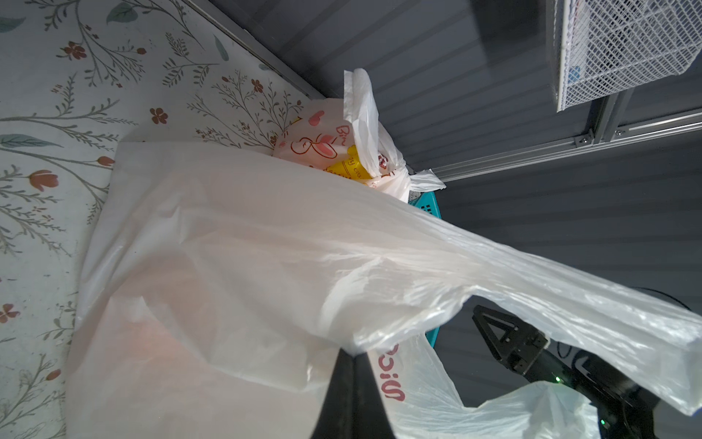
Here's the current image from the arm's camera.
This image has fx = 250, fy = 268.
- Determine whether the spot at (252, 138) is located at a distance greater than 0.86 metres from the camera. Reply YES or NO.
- NO
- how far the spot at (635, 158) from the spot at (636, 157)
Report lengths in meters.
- Close to 0.004 metres.
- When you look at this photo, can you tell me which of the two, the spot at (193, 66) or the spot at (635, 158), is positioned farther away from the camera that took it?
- The spot at (635, 158) is further.
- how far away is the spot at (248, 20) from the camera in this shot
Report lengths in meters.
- It's about 0.364 metres away.
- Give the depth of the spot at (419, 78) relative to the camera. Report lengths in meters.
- About 0.455 metres from the camera.
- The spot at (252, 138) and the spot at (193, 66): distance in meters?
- 0.098 metres
